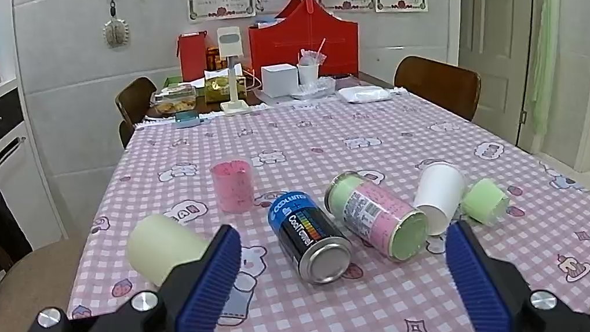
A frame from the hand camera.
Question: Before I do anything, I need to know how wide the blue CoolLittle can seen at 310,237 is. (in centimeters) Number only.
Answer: 6.4

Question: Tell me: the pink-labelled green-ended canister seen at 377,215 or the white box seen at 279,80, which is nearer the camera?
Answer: pink-labelled green-ended canister

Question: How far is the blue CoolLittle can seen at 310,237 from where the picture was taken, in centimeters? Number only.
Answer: 36.0

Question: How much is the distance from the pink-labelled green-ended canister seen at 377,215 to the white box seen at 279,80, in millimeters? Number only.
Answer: 785

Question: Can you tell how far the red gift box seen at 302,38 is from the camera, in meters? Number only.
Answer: 1.279

